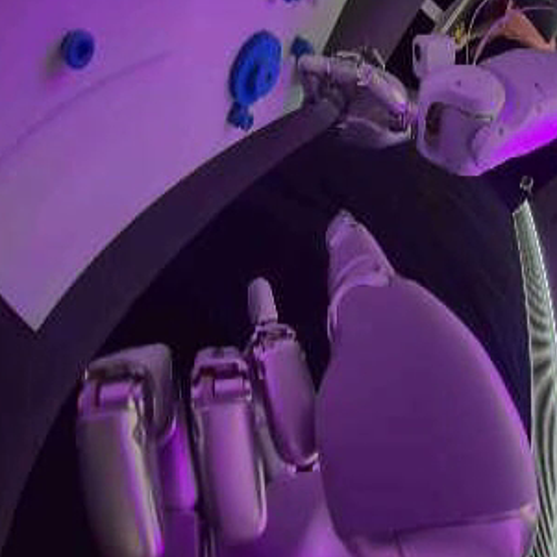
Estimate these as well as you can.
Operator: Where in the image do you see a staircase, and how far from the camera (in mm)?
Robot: not in frame
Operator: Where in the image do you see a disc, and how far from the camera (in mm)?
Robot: (256, 67), 206 millimetres
